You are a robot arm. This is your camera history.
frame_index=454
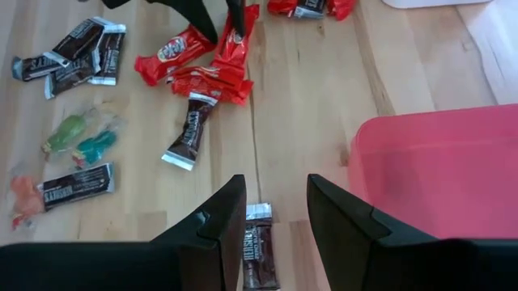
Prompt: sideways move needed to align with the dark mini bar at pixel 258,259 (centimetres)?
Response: It comes to 0.9 centimeters to the left.

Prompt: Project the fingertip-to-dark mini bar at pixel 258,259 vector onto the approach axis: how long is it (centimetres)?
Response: 7.6 centimeters or so.

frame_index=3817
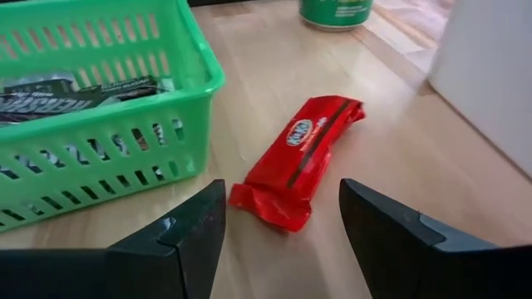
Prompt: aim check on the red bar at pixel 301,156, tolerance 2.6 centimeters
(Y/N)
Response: Y.

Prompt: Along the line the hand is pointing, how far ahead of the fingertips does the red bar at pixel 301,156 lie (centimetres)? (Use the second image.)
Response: Roughly 1.8 centimeters ahead of the tips.

